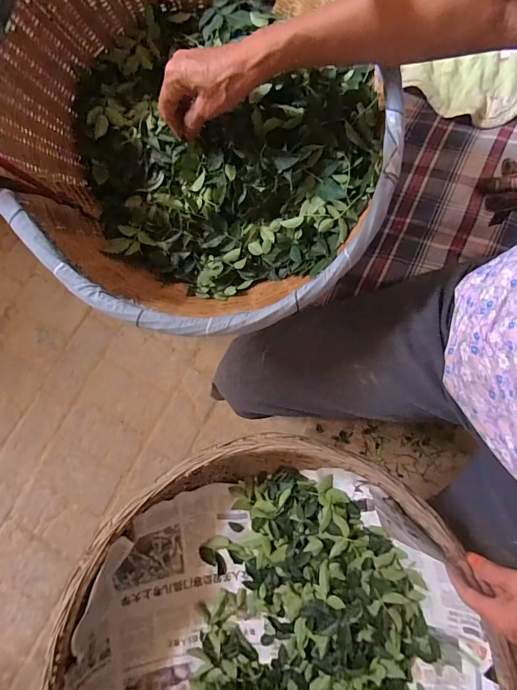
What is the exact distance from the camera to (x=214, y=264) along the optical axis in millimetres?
507

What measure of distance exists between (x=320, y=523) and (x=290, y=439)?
16.1cm

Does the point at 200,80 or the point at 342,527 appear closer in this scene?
the point at 200,80

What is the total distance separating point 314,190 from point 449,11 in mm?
206

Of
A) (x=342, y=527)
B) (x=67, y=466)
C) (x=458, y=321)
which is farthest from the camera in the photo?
(x=67, y=466)

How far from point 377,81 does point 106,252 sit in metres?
0.370

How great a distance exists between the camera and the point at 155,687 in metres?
0.676

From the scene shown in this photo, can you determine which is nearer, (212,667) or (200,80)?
(200,80)

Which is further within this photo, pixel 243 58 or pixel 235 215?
pixel 235 215

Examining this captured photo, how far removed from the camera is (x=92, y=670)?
0.645 meters

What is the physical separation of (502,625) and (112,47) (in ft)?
2.626

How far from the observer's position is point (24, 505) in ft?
3.893

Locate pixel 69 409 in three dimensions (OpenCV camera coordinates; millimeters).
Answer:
(-539, 167, 1222)

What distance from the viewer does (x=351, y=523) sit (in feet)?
2.145

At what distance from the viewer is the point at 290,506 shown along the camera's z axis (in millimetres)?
666

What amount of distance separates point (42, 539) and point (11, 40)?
1.174m

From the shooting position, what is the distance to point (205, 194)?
1.547 ft

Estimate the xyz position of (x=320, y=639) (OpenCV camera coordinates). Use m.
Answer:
(0.099, 0.425, 0.644)

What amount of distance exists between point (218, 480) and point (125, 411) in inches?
23.46

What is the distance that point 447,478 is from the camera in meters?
1.069

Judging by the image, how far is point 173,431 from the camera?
46.24 inches

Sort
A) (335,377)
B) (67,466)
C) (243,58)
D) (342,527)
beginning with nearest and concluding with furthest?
(243,58)
(335,377)
(342,527)
(67,466)

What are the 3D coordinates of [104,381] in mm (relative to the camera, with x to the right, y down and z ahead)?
(-446, 88, 1225)
